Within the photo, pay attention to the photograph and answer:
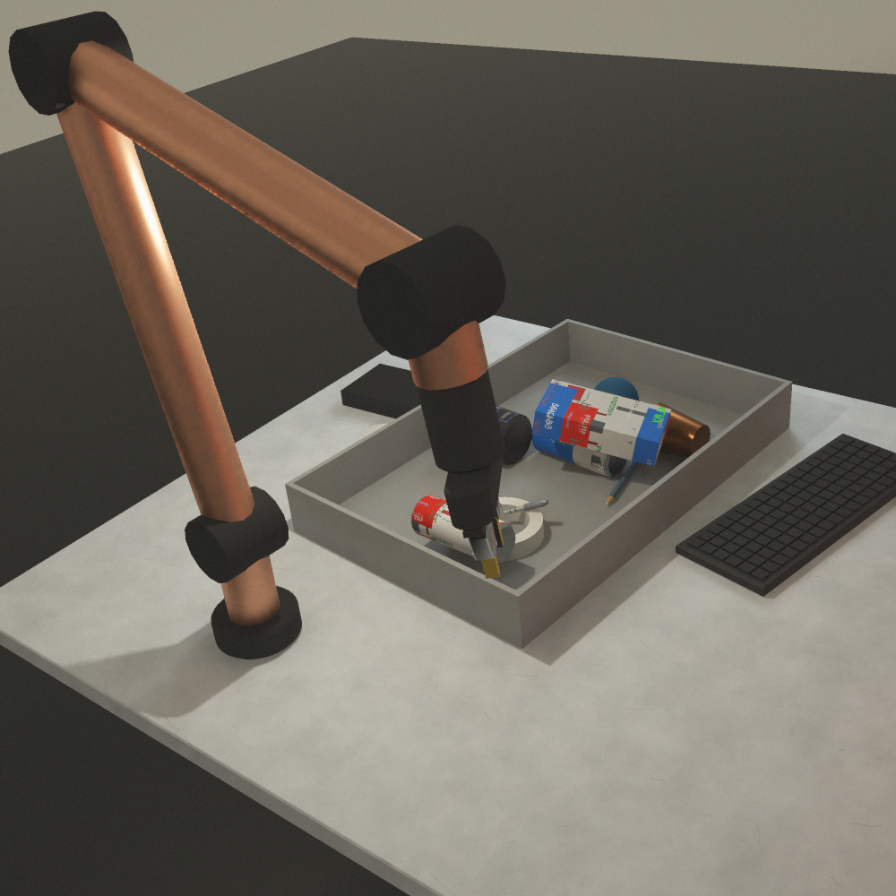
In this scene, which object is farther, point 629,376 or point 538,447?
point 629,376

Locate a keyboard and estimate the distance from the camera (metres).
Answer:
(796, 515), 1.452 metres

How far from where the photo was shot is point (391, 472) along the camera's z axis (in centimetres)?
165.7

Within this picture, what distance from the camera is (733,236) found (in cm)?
395.0

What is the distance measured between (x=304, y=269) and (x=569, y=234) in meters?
0.946

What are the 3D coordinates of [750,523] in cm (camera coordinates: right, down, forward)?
(37.8, 9.5, 144.6)

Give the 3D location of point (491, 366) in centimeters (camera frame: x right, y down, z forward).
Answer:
(6.6, -12.3, 175.6)

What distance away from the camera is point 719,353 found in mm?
3215

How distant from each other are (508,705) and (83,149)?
0.708m

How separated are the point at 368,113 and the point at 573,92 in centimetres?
103.2

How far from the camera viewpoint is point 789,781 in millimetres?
1109

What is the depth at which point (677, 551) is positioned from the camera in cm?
143.0

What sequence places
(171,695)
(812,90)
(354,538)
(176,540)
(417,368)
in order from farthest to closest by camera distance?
(812,90) → (176,540) → (354,538) → (171,695) → (417,368)

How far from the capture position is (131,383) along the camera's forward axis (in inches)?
133.70

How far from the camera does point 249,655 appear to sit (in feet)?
4.361

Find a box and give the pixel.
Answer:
(601,422)

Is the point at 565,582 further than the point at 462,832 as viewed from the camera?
Yes

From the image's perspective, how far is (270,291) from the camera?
12.822ft

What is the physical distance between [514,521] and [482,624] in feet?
0.703
